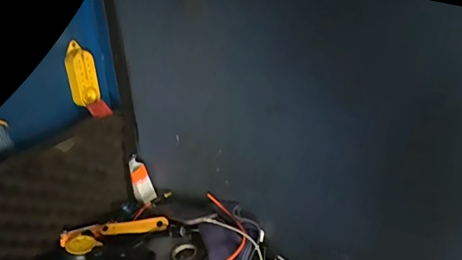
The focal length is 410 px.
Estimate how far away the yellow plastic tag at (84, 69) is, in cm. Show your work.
Edges: (72, 39), (85, 107)
True size across the line of sight ≈ 12.9 cm
Size in pixels = √((85 − 72)² + (107 − 39)²) = 69 px
Distance from the camera = focal length × true size / size in pixels = 410 × 12.9 / 69 = 76.7 cm
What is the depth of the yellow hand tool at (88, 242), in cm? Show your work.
Edges: (60, 246), (168, 221)
True size across the line of sight ≈ 20.9 cm
Size in pixels = √((168 − 60)² + (246 − 221)²) = 111 px
Distance from the camera = focal length × true size / size in pixels = 410 × 20.9 / 111 = 77.2 cm
